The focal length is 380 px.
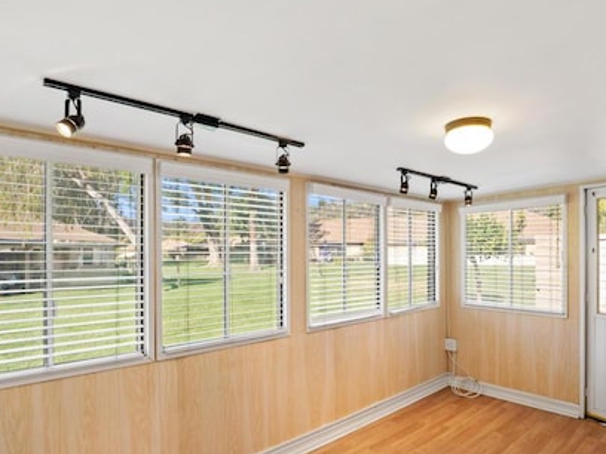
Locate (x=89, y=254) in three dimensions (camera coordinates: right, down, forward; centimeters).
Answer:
(-119, 17, 238)

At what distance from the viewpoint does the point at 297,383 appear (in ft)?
10.1

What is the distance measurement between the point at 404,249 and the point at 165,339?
2505mm

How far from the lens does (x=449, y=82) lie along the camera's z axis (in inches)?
58.0

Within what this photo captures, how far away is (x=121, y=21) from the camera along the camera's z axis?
1.24m

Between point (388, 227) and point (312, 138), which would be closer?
point (312, 138)

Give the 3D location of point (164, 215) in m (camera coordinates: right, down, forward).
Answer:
(-0.86, -0.06, 2.60)

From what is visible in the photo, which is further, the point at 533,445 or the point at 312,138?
the point at 533,445

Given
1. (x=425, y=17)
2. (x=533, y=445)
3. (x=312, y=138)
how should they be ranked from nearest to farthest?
(x=425, y=17) < (x=312, y=138) < (x=533, y=445)

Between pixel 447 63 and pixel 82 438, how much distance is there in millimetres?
2631

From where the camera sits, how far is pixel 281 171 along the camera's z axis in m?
2.36

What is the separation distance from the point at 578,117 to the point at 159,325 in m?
2.68

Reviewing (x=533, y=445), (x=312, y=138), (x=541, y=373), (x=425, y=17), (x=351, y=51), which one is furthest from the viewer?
(x=541, y=373)

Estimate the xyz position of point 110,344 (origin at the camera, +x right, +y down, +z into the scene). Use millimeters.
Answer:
(-1112, 710, 2403)

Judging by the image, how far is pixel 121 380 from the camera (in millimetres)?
2381

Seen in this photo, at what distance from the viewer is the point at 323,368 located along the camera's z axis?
325 centimetres

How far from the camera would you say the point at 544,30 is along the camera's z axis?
1104 millimetres

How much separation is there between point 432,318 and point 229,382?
8.24 ft

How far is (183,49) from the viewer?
1382mm

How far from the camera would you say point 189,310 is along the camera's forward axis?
2.68m

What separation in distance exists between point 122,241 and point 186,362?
88cm

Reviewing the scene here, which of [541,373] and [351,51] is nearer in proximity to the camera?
[351,51]

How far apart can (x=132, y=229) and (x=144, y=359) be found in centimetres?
81
